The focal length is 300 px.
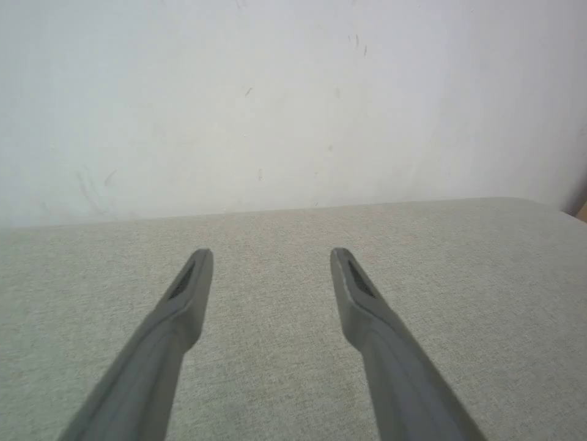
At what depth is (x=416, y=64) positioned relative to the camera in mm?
502

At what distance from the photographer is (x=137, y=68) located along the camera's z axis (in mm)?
375

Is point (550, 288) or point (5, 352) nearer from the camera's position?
point (5, 352)

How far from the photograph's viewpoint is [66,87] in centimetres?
36.1

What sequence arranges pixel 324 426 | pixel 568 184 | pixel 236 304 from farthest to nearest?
1. pixel 568 184
2. pixel 236 304
3. pixel 324 426

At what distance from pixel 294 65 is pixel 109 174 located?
32.4cm

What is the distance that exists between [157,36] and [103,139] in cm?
16.2

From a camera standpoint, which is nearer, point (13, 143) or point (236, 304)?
point (236, 304)

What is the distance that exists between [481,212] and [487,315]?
23.3cm

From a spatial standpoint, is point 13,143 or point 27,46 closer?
point 27,46

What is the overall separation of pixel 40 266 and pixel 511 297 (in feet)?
1.393

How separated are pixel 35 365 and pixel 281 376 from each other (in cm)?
15.2

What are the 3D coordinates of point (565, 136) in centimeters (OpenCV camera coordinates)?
(64.8, -19.9, 70.2)

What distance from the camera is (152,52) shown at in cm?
36.9

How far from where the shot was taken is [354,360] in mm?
202

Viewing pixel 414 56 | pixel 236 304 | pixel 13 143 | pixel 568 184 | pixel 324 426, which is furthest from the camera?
pixel 568 184

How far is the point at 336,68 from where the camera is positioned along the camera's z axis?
0.464m

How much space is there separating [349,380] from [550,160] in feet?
2.785

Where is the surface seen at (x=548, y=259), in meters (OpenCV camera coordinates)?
(0.285, 0.044, 0.335)

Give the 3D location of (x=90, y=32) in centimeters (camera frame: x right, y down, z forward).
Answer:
(-24.3, -22.6, 33.4)

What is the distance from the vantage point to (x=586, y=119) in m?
0.691

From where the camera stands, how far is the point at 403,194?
2.180 feet

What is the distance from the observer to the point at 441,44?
49.3 cm
